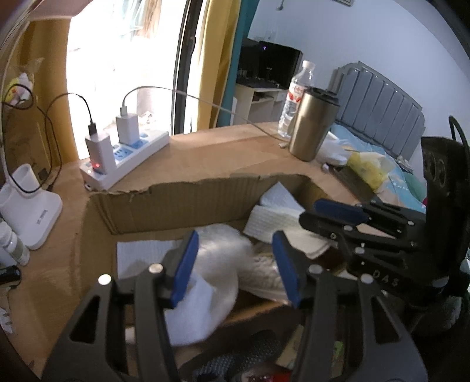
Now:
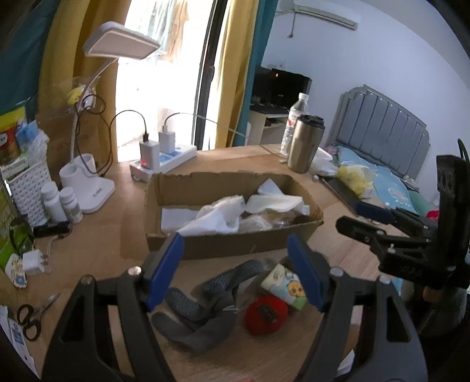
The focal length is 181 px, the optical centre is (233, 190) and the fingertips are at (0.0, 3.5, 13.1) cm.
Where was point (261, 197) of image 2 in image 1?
[267, 211]
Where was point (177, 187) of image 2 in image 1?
[132, 208]
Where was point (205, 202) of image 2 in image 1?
[182, 224]
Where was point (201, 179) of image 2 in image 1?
[170, 193]
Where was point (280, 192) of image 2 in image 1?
[295, 202]
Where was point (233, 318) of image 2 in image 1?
out of view
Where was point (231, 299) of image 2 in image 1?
out of view
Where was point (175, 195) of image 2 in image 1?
[132, 220]
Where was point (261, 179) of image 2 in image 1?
[267, 184]
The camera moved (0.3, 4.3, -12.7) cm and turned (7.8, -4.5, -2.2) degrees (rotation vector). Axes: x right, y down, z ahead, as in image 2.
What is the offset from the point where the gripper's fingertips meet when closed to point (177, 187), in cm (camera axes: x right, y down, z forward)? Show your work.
In image 1: (132, 208)
Lens distortion: large, but it has little effect on this depth
Without the rotation = (132, 208) rotated by (-7.8, 4.5, 2.2) degrees = (147, 229)
Disparity in y = 229 − 187 = 42 px
Pixels from centre = 229 − 190 = 39 px
Depth = (focal length × move down − pixels from centre × move ahead) ÷ disparity = (181 × 4.3 − 39 × (-12.7)) ÷ 42 = (778.3 − (-495.3)) ÷ 42 = 1273.6 ÷ 42 = 30.3 cm
Right of the camera ≈ -9.8 cm
Down from the camera ≈ -0.5 cm
From the fingertips = (right, down, depth) − fingertips = (-9.8, -0.5, 30.3) − (0.0, 3.5, 13.1) = (-9.8, -4.0, 17.2) cm
Between the fingers? no
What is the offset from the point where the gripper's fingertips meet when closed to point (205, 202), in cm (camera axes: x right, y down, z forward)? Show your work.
In image 1: (182, 224)
Lens distortion: small
Without the rotation = (182, 224) rotated by (-7.8, 4.5, 2.2) degrees = (194, 248)
Disparity in y = 248 − 202 = 46 px
Pixels from centre = 248 − 190 = 58 px
Depth = (focal length × move down − pixels from centre × move ahead) ÷ disparity = (181 × 4.3 − 58 × (-12.7)) ÷ 46 = (778.3 − (-736.6)) ÷ 46 = 1514.9 ÷ 46 = 32.9 cm
Right of the camera ≈ -5.3 cm
Down from the camera ≈ 2.2 cm
From the fingertips = (right, down, depth) − fingertips = (-5.3, 2.2, 32.9) − (0.0, 3.5, 13.1) = (-5.3, -1.3, 19.8) cm
Between the fingers? no
